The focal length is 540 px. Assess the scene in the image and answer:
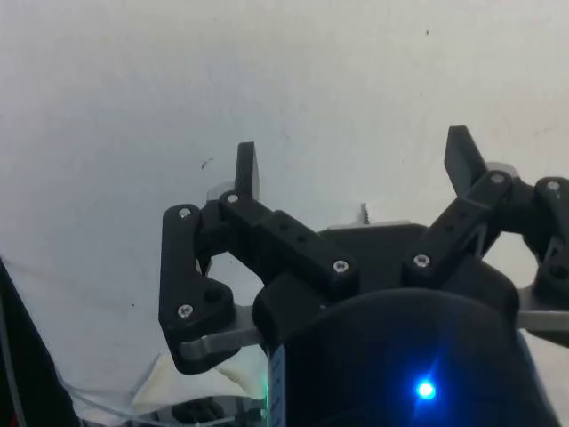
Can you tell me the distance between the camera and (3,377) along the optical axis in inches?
26.84

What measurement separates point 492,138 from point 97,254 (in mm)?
403

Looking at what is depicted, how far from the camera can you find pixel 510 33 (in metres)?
0.423

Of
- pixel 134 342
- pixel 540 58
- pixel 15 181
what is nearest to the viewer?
pixel 540 58

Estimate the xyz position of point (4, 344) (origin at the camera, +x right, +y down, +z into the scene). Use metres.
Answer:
(-0.330, 0.142, 0.638)

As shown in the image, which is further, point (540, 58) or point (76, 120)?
point (76, 120)

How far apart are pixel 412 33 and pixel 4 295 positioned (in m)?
0.495

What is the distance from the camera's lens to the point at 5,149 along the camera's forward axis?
48.5 centimetres

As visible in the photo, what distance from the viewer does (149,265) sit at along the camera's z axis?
1.890ft

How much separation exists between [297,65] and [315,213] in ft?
0.499

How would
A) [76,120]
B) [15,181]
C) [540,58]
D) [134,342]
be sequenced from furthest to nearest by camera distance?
[134,342] > [15,181] > [76,120] > [540,58]

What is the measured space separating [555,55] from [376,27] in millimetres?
147

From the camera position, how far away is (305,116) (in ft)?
1.530

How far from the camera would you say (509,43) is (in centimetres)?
42.8

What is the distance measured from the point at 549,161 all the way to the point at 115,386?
577 millimetres

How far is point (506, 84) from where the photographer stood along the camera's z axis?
44.9 centimetres

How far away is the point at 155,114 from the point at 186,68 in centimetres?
5.1

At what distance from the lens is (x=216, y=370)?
2.187 ft

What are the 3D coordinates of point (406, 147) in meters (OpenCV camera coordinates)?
(0.108, -0.068, 0.487)

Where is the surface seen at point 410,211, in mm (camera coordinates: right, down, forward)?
(122, -12, 532)

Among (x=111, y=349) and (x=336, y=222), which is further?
(x=111, y=349)

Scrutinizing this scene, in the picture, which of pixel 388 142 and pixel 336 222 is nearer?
pixel 388 142

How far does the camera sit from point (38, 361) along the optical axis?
2.211ft
